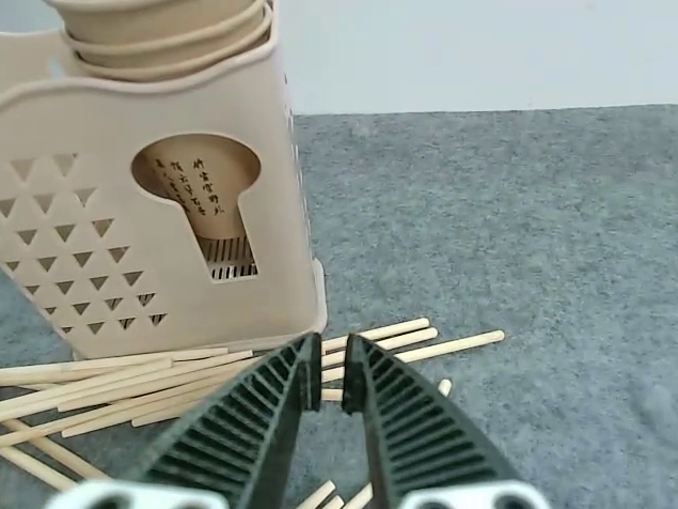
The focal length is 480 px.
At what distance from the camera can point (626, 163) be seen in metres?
0.361

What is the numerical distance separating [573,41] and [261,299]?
341 millimetres

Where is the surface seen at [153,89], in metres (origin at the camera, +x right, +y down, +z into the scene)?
(-0.062, -0.055, 0.162)

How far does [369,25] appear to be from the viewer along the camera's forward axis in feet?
1.338

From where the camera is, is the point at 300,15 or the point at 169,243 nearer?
the point at 169,243

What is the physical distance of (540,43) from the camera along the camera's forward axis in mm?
398

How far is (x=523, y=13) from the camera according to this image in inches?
15.17

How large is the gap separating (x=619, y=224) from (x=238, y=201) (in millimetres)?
253

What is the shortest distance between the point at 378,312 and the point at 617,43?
1.022ft

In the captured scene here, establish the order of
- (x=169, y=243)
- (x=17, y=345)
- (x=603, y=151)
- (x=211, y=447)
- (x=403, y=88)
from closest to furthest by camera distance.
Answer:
(x=211, y=447) < (x=169, y=243) < (x=17, y=345) < (x=603, y=151) < (x=403, y=88)

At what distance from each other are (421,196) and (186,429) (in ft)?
0.952

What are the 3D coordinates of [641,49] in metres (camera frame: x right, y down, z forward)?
(0.248, -0.168, 0.390)

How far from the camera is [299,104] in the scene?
0.465 m

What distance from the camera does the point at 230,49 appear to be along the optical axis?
0.162 meters

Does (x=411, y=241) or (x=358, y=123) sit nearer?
(x=411, y=241)

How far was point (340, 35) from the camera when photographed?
417mm

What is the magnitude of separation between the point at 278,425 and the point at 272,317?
0.158 meters

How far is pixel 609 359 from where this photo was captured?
24.1cm

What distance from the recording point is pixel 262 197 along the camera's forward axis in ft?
0.655

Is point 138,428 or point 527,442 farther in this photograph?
point 138,428

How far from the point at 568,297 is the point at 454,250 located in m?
0.073

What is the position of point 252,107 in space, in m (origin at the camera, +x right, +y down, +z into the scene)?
(-0.031, -0.052, 0.173)

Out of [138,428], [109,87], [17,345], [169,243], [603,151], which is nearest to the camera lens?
[109,87]
